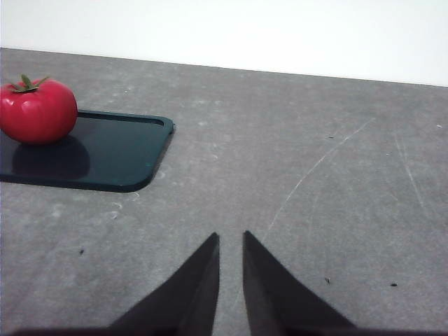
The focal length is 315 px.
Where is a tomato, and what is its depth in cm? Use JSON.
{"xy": [37, 110], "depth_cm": 33.1}
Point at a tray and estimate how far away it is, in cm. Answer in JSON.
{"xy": [104, 153], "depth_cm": 36.6}
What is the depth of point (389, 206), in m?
0.330
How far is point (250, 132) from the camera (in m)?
0.447
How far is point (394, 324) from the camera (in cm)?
22.0
